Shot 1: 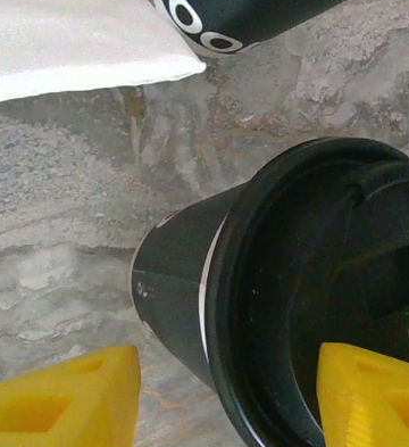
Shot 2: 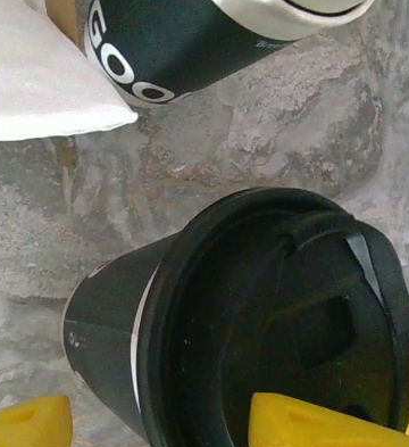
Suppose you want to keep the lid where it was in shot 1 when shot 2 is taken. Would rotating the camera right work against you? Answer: yes
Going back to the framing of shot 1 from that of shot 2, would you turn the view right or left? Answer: left
